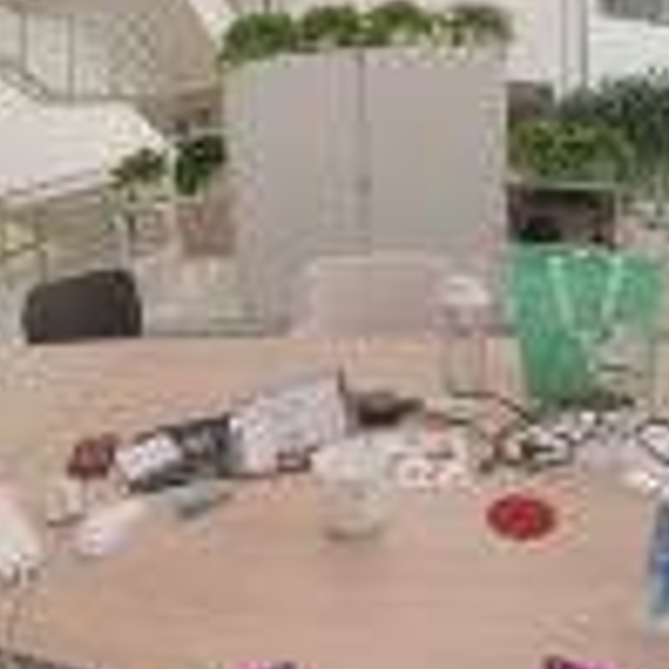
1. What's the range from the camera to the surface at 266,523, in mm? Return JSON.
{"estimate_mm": 738}
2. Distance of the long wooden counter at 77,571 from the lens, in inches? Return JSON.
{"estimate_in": 26.3}
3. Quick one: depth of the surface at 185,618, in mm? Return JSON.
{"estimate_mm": 582}
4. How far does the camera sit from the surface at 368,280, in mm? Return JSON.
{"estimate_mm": 1461}
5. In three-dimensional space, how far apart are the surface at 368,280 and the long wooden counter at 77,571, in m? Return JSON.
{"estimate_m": 0.992}
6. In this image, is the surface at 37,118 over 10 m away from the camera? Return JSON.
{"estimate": false}
